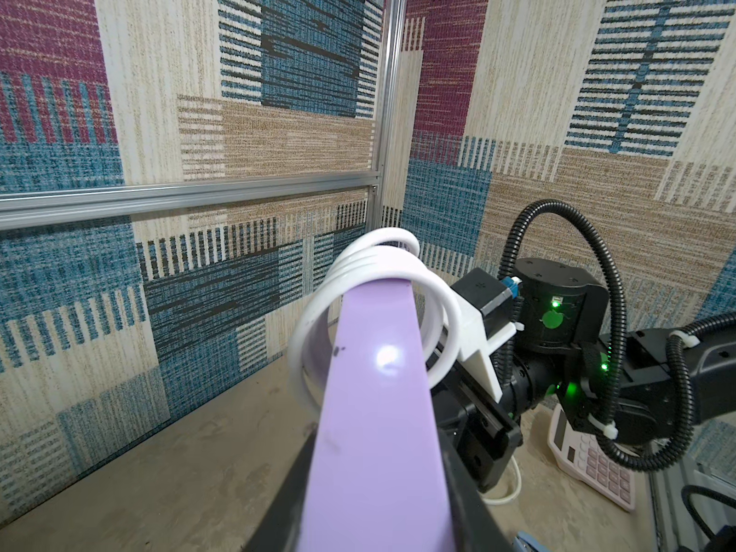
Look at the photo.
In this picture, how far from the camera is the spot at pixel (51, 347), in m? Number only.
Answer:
0.403
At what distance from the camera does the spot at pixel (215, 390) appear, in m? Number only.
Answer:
0.633
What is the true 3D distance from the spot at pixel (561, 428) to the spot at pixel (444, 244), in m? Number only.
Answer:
0.434
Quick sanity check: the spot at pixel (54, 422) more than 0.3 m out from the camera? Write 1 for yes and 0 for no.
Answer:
1
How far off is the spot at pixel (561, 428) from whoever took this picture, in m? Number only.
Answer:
0.587
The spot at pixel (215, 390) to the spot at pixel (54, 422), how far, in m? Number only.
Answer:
0.235
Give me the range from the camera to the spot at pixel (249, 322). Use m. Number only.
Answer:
0.658
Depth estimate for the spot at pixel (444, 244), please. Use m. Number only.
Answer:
0.770
